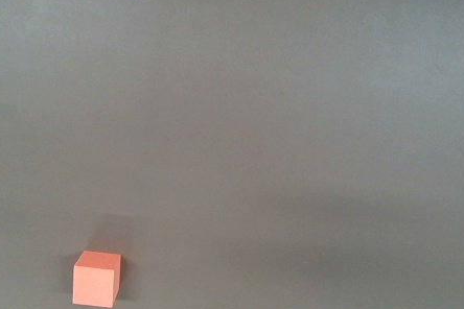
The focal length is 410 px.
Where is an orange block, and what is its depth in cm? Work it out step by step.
Position in the image: (95, 268)
Endpoints: (93, 304), (99, 253)
Size in the image = sqrt((99 - 93)^2 + (304 - 253)^2) = 51 px
True size: about 7.9 cm
Depth = focal length * true size / size in the image = 410 * 7.9 / 51 = 63.5 cm
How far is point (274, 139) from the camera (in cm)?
59.2
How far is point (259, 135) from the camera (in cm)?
59.2
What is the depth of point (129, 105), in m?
0.585
